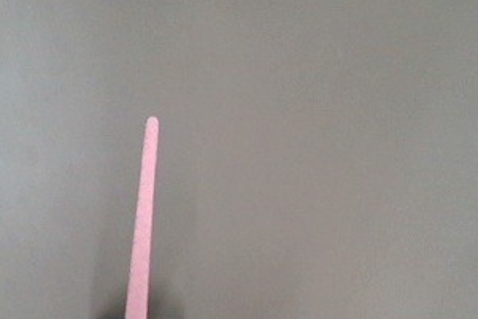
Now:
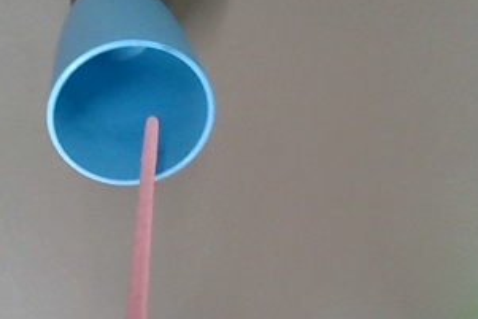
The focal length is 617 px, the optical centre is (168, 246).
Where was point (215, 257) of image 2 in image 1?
out of view
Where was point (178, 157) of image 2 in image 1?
out of view
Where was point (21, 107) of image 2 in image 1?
out of view
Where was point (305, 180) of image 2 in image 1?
out of view
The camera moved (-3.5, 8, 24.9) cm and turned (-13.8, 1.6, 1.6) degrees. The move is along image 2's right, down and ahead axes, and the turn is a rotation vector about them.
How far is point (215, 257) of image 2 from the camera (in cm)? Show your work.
In image 1: out of view, so can't triangulate
Depth ≈ 50.5 cm
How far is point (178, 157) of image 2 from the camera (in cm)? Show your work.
In image 1: out of view, so can't triangulate
Depth ≈ 29.3 cm
